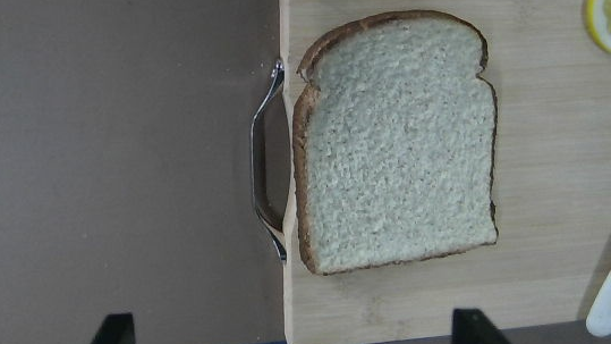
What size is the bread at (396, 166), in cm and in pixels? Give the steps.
True span ≈ 13.3 cm
Opposite edges: (386, 13), (403, 261)
Span in the image = √((403 - 386)² + (261 - 13)²) = 249 px
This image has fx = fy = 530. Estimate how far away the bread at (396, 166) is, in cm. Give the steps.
Distance from the camera = focal length · true span / span in the image = 530 · 13.3 / 249 = 28.3 cm
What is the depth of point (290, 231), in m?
0.294
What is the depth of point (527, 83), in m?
0.280
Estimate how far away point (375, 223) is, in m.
0.282
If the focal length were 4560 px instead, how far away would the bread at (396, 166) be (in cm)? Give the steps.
Distance from the camera = focal length · true span / span in the image = 4560 · 13.3 / 249 = 243.6 cm
